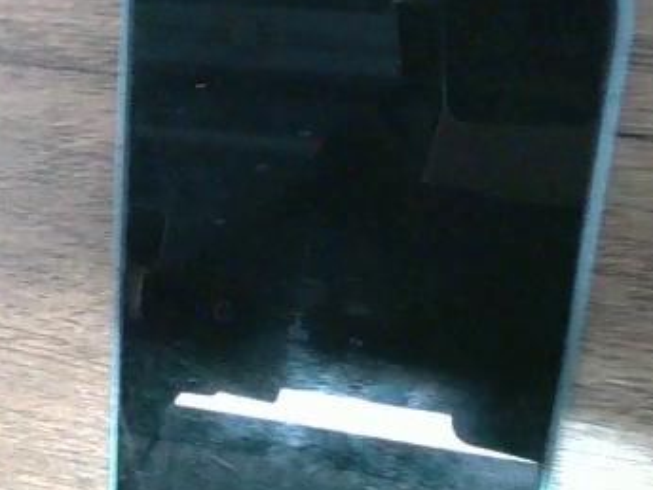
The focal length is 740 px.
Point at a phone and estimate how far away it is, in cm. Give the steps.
Location: (369, 103)
Edge pixels: (117, 277), (586, 294)
Size in the image = sqrt((586 - 117)^2 + (294 - 277)^2) = 469 px
True size ≈ 7.3 cm
Distance from the camera = focal length * true size / size in the image = 740 * 7.3 / 469 = 11.5 cm
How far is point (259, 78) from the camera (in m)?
0.110
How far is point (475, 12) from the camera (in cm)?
10.1
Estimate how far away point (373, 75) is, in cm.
10.6
